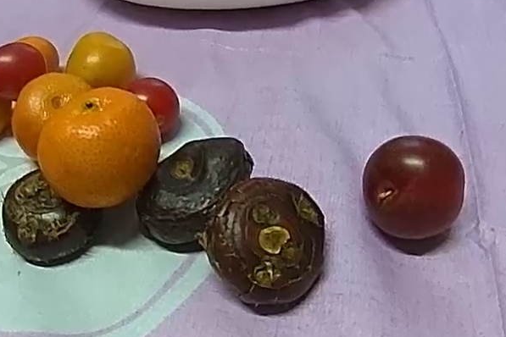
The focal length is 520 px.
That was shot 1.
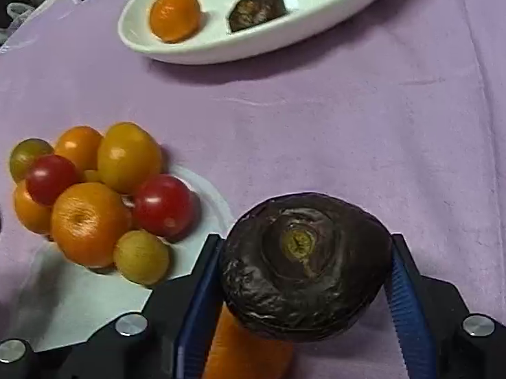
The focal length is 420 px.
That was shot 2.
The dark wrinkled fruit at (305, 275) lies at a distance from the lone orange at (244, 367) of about 0.04 m.
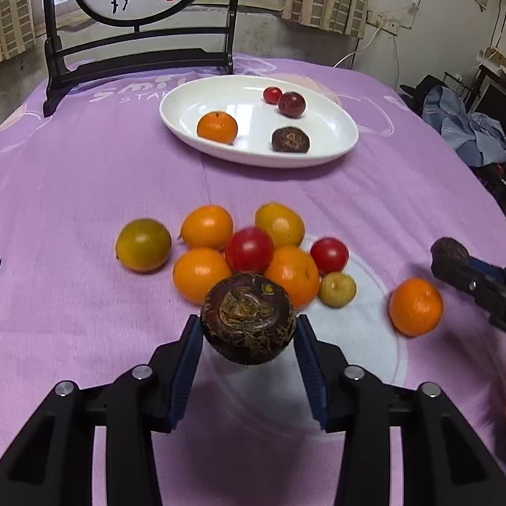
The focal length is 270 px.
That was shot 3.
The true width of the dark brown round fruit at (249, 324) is 0.04 m.
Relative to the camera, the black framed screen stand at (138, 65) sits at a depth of 0.37 m.
